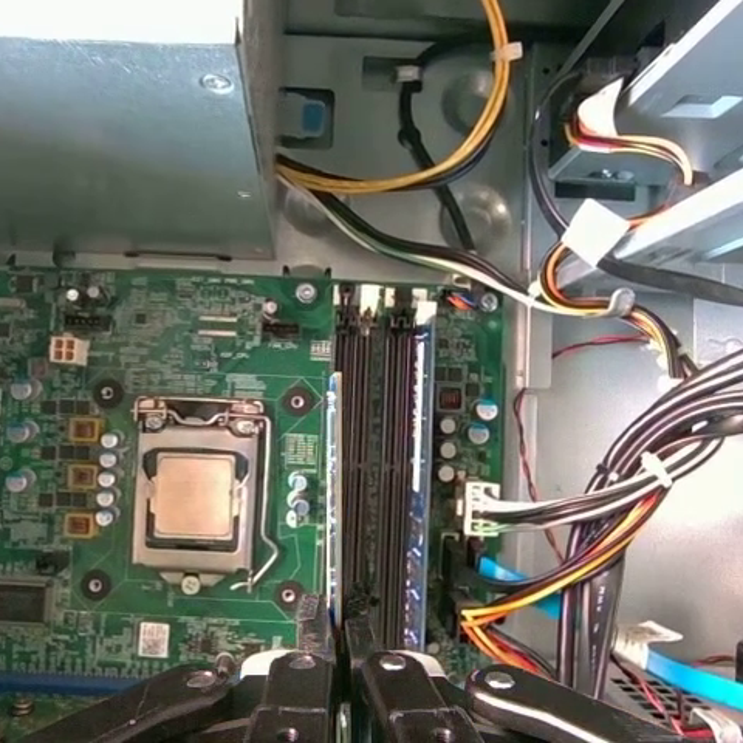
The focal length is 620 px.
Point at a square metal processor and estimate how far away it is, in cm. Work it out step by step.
Location: (192, 506)
Opposite edges: (192, 452), (192, 539)
Size in the image = 539 - 452 = 87 px
Physical size ~ 3.3 cm
Distance = focal length * physical size / size in the image = 620 * 3.3 / 87 = 23.5 cm
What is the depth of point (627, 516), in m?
0.19
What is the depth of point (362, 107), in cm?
26.2
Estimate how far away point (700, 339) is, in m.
0.20
